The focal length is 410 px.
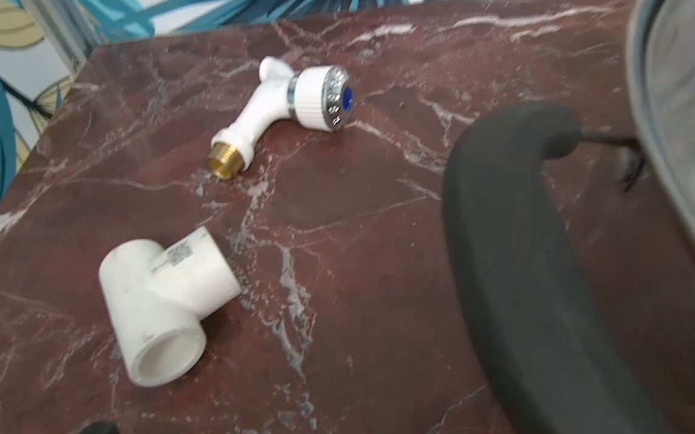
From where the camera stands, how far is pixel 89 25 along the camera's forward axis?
1.348ft

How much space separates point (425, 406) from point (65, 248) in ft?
0.749

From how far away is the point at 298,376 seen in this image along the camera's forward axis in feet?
0.630

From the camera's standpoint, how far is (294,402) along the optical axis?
0.186 meters

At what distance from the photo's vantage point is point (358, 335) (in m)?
0.201

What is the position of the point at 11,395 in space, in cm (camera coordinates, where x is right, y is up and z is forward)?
(-17.0, -8.4, 19.6)

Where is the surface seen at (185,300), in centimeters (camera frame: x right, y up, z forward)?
(-7.5, -3.6, 18.5)

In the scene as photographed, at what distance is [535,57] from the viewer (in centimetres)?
30.8

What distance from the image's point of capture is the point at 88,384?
197 millimetres

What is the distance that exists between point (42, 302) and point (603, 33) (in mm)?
414

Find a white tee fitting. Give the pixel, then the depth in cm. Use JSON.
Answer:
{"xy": [160, 309], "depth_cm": 17.8}

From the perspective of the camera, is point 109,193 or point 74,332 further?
point 109,193

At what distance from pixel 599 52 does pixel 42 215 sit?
402 mm

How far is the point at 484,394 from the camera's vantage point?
18.3cm

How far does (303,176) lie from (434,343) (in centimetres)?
12.4

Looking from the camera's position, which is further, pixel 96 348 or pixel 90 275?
pixel 90 275

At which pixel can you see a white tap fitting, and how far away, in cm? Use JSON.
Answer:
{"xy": [288, 106], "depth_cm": 27.1}

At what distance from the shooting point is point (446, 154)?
26.2cm

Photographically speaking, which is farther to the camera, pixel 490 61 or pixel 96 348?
pixel 490 61
